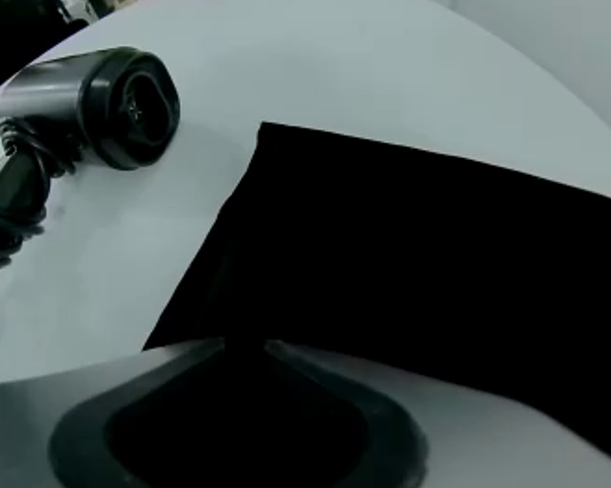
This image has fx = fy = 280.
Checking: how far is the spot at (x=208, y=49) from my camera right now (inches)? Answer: The depth is 8.6in.
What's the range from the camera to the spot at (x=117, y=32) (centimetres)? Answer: It's roughly 26.0cm from the lens.
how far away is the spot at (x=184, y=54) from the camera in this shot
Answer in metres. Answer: Estimated at 0.218m.
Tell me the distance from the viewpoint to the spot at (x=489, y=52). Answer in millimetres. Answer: Roughly 210mm from the viewpoint.
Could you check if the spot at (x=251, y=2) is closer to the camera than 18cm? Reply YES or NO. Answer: NO
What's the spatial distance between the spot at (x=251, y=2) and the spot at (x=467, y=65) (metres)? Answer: It comes to 0.248m.
